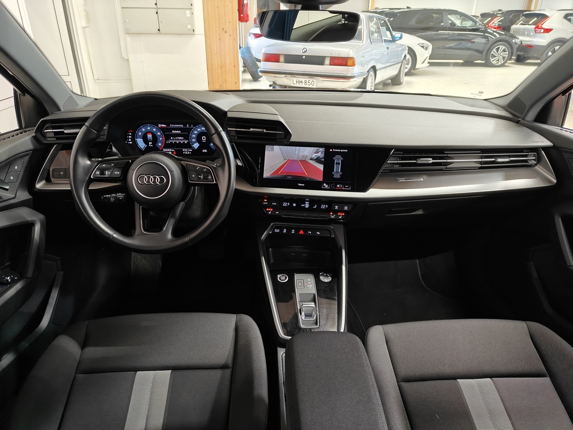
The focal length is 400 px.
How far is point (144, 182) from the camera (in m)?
0.883
